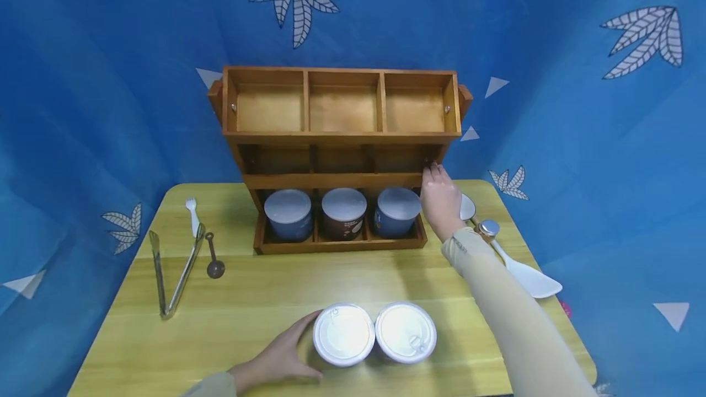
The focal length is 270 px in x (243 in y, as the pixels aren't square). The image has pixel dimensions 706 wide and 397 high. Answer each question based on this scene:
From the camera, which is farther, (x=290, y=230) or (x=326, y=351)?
(x=290, y=230)

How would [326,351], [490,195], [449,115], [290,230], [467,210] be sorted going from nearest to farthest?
1. [326,351]
2. [449,115]
3. [290,230]
4. [467,210]
5. [490,195]

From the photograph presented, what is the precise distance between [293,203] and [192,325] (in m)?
0.343

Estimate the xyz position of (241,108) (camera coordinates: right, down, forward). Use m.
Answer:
(-0.195, -0.178, 0.479)

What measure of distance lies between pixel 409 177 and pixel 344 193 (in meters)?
0.166

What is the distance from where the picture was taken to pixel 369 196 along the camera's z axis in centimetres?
76.1

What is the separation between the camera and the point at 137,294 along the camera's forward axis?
589 mm

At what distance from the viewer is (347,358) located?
42.8 centimetres

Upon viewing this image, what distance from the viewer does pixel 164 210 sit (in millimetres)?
734

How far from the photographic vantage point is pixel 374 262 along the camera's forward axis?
659 millimetres

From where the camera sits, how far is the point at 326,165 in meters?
0.623

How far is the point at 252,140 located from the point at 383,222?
366 millimetres

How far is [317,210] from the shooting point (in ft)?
2.351

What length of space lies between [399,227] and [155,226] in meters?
0.635

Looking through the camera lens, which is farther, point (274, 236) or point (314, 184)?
point (274, 236)

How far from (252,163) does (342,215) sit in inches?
9.30

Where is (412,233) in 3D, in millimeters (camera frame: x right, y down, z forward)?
(158, 101, 684)

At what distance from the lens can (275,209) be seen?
0.609 meters

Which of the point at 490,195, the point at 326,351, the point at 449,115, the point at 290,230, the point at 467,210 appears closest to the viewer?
the point at 326,351

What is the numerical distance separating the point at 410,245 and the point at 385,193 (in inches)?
6.44

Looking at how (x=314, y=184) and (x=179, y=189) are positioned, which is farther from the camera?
(x=179, y=189)

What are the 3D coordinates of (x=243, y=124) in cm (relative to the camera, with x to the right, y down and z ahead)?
(-18.9, -14.5, 47.5)

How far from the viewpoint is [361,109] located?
497mm
